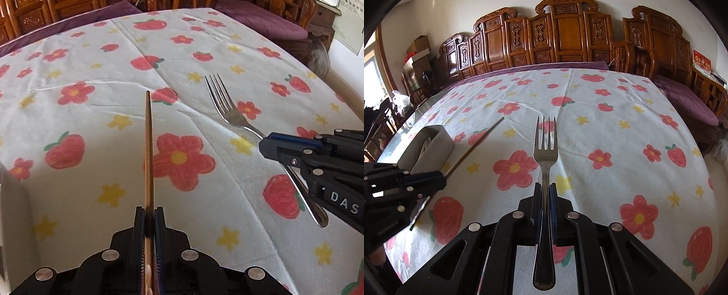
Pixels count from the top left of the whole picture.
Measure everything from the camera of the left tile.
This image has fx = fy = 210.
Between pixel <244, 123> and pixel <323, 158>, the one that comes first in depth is pixel <323, 158>.
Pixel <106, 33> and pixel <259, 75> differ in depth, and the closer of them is pixel <259, 75>.
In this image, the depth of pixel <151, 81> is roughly 29.8 cm.
